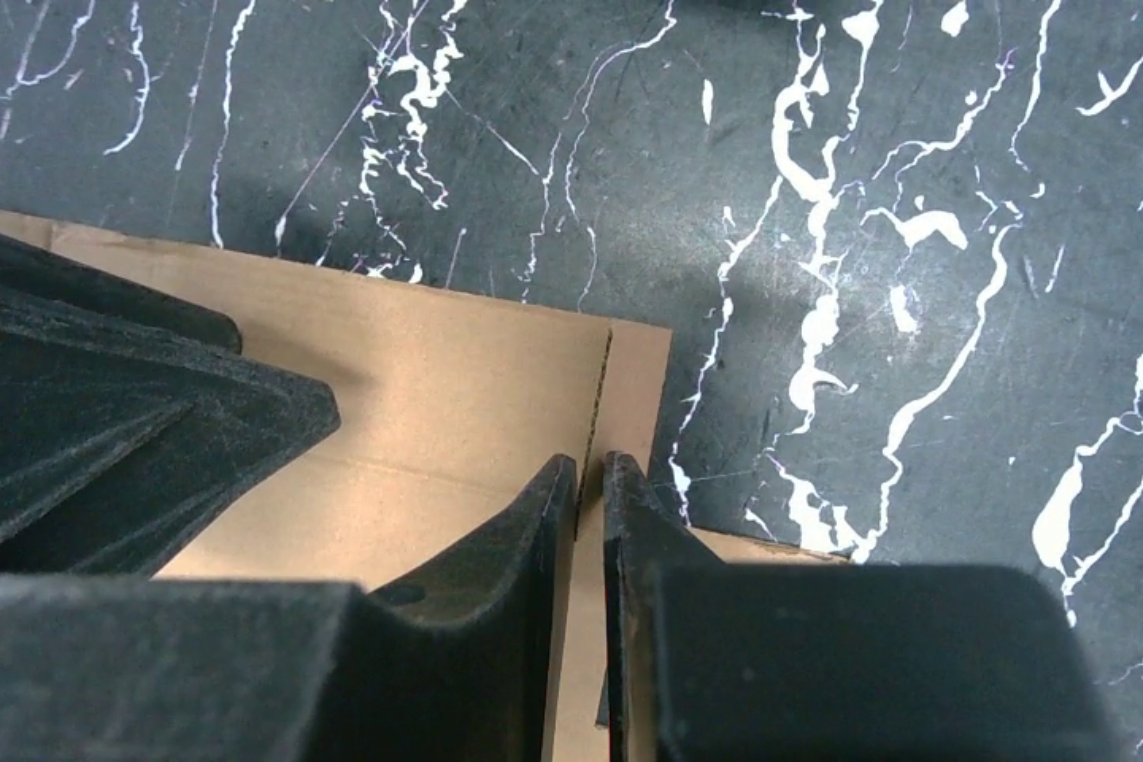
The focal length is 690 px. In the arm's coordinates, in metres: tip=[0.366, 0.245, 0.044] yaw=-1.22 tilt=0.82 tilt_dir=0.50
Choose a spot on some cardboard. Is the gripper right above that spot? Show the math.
Cardboard: pixel (483, 384)
Spot straight below the gripper: (605, 450)
Error right in the picture ≈ -0.031 m
Error up in the picture ≈ 0.017 m
Picture right, in the arm's axes = (cos(yaw), sin(yaw)) = (cos(-1.22), sin(-1.22)) = (0.344, -0.939)
Picture up, in the arm's axes = (-sin(yaw), cos(yaw)) = (0.939, 0.344)
Move = error right × picture right + error up × picture up = -0.031 × (0.344, -0.939) + 0.017 × (0.939, 0.344) = (0.005, 0.035) m
New position = tip + move = (0.366, 0.245) + (0.005, 0.035) = (0.371, 0.280) m
Distance to move = √(0.005² + 0.035²) = 0.035 m
Lined up (within 0.02 m)? 0.035 ≥ 0.02, so no
